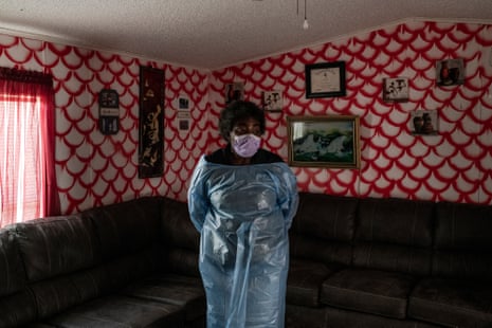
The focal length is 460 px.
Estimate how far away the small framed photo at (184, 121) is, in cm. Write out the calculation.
Opposite edges: (183, 110), (185, 130)
Real size ≈ 20.1 cm
Size in the image = √((185 − 183)² + (130 − 110)²) = 20 px
Distance = focal length × real size / size in the image = 460 × 20.1 / 20 = 462.3 cm
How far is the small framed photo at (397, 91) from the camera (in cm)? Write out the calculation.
Opposite edges: (382, 89), (409, 89)
Real size ≈ 21.1 cm
Size in the image = 409 − 382 = 27 px
Distance = focal length × real size / size in the image = 460 × 21.1 / 27 = 359.5 cm
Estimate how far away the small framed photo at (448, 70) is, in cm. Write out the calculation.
Opposite edges: (435, 72), (464, 72)
Real size ≈ 21.7 cm
Size in the image = 464 − 435 = 29 px
Distance = focal length × real size / size in the image = 460 × 21.7 / 29 = 344.2 cm
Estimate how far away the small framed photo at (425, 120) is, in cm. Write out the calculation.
Opposite edges: (409, 122), (438, 122)
Real size ≈ 22.6 cm
Size in the image = 438 − 409 = 29 px
Distance = focal length × real size / size in the image = 460 × 22.6 / 29 = 358.5 cm
